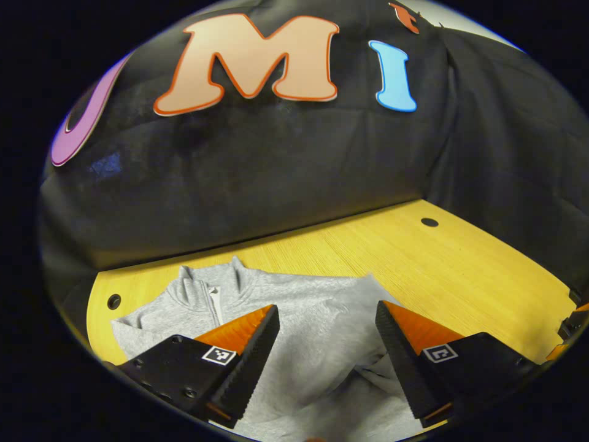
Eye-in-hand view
Seen from the camera, the grey garment at (x=307, y=318) lies at a depth of 22.6 cm.
Seen from the camera, pixel (x=222, y=116) lies at a depth of 28.2 cm.
Seen from the camera, pixel (x=295, y=301) lies at a depth of 26.4 cm.
Seen from the camera, pixel (x=420, y=341) lies at a depth of 6.7 cm.
Seen from the camera, pixel (x=208, y=257) lies at a depth of 40.4 cm.
Seen from the camera, pixel (x=194, y=298) lies at a depth of 27.9 cm.
